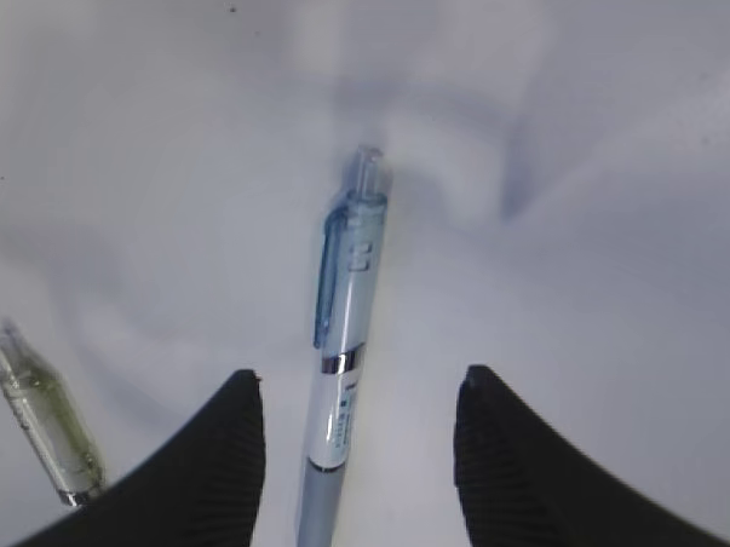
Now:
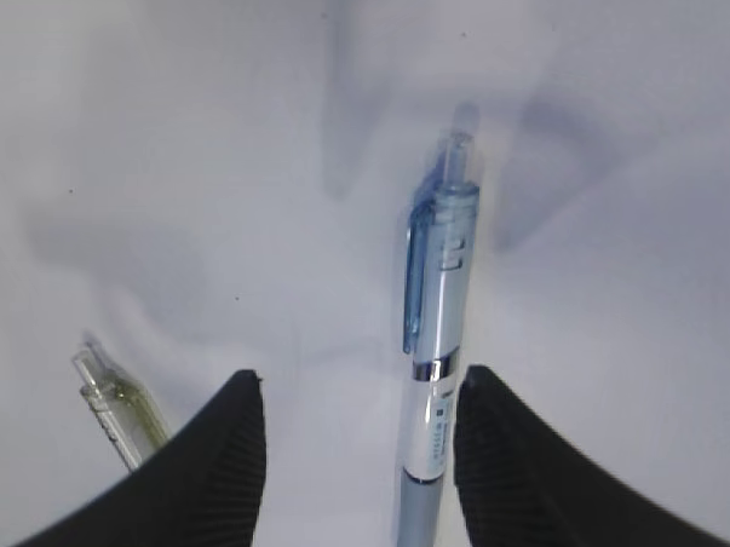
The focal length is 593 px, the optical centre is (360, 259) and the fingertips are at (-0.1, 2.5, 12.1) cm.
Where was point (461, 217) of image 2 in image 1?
[371, 224]
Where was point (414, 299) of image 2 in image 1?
[326, 297]
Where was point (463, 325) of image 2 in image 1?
[369, 322]
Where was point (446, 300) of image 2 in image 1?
[353, 299]
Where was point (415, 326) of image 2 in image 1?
[326, 322]
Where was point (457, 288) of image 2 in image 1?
[364, 288]
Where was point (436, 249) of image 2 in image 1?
[347, 252]
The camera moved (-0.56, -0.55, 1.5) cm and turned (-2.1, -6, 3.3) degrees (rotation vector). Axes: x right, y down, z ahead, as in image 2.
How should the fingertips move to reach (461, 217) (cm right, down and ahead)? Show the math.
In image 1: (371, 224)
Lens distortion: small
With the camera's turn undone = (371, 224) rotated by (2.1, 6, -3.3) degrees = (431, 199)
Parallax in x = 431 - 461 = -30 px
Pixels from centre = 431 - 360 = 71 px
Depth = (focal length * move right - pixels from centre * move ahead) / parallax = (593 * (-0.56) - 71 * 1.5) / (-30) = (-332.08 - 106.5) / (-30) = -438.58 / (-30) = 14.6 cm
Right of the camera = (x - centre x) * depth / focal length = (461 - 360) * 14.6 / 593 = 2.5 cm
Down from the camera = (y - centre y) * depth / focal length = (217 - 259) * 14.6 / 593 = -1.0 cm
From the fingertips = (right, down, depth) - fingertips = (2.5, -1.0, 14.6) - (-0.1, 2.5, 12.1) = (2.6, -3.5, 2.5) cm
Between the fingers? no
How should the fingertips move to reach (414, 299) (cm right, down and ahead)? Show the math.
In image 1: (326, 297)
Lens distortion: small
With the camera's turn undone = (326, 297) rotated by (2.1, 6, -3.3) degrees = (390, 275)
Parallax in x = 390 - 414 = -24 px
Pixels from centre = 390 - 360 = 30 px
Depth = (focal length * move right - pixels from centre * move ahead) / parallax = (593 * (-0.56) - 30 * 1.5) / (-24) = (-332.08 - 45) / (-24) = -377.08 / (-24) = 15.7 cm
Right of the camera = (x - centre x) * depth / focal length = (414 - 360) * 15.7 / 593 = 1.4 cm
Down from the camera = (y - centre y) * depth / focal length = (299 - 259) * 15.7 / 593 = 1.1 cm
From the fingertips = (right, down, depth) - fingertips = (1.4, 1.1, 15.7) - (-0.1, 2.5, 12.1) = (1.5, -1.4, 3.6) cm
Between the fingers? no
